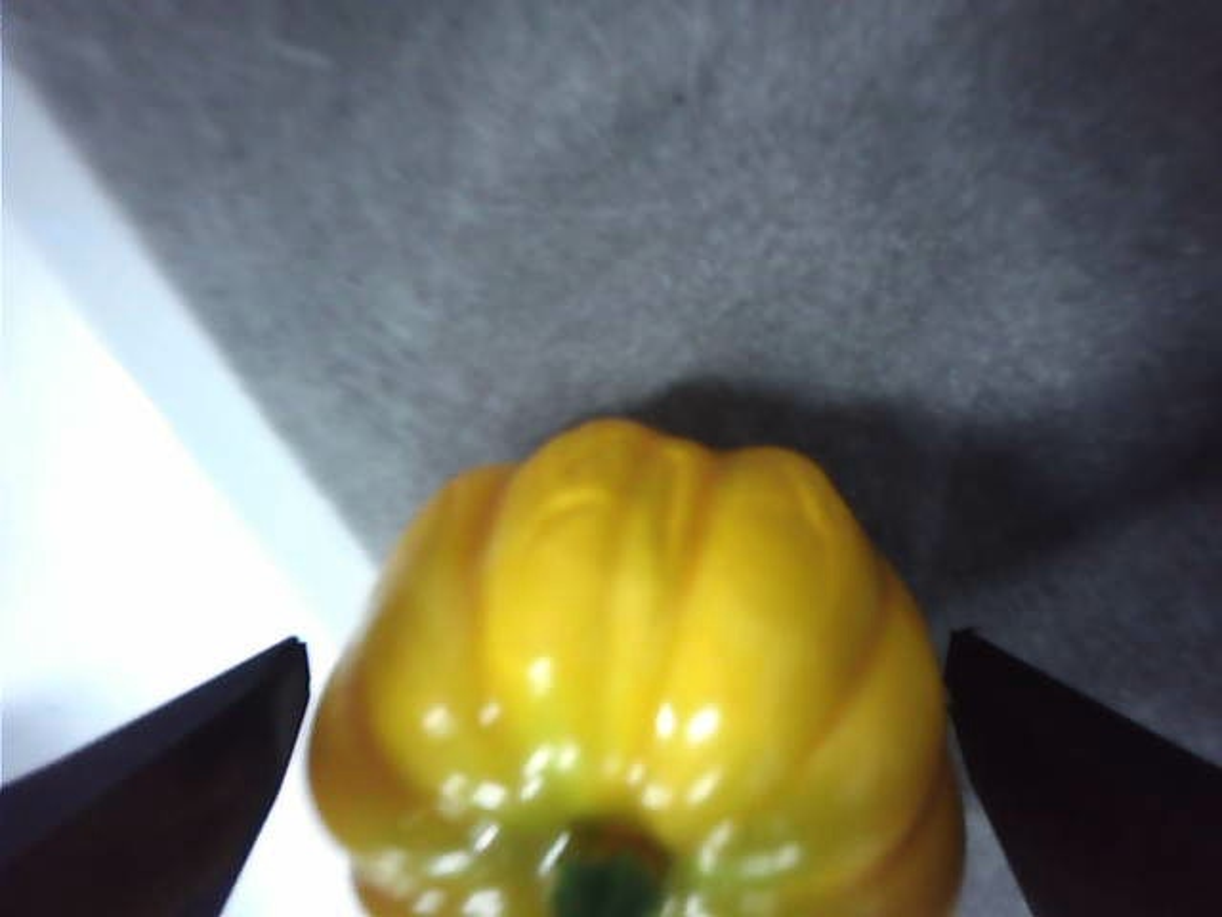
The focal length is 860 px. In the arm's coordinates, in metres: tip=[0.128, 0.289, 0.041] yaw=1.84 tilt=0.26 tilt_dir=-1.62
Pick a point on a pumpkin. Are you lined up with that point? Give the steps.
Pumpkin: pixel (640, 669)
Going straight down, the gripper lands at: (633, 662)
Gap right in the picture ≈ 0.008 m
Gap up in the picture ≈ 0.018 m
Picture right, in the arm's axes = (cos(yaw), sin(yaw)) = (cos(1.84), sin(1.84)) = (-0.266, 0.964)
Picture up, in the arm's axes = (-sin(yaw), cos(yaw)) = (-0.964, -0.266)
Move = gap right * picture right + gap up * picture up = 0.008 * (-0.266, 0.964) + 0.018 * (-0.964, -0.266) = (-0.019, 0.003) m
Target = tip + move = (0.128, 0.289) + (-0.019, 0.003) = (0.109, 0.292) m
Distance to move = sqrt((-0.019)^2 + 0.003^2) = 0.019 m
Lined up (within 0.02 m)? 0.019 < 0.02, so yes
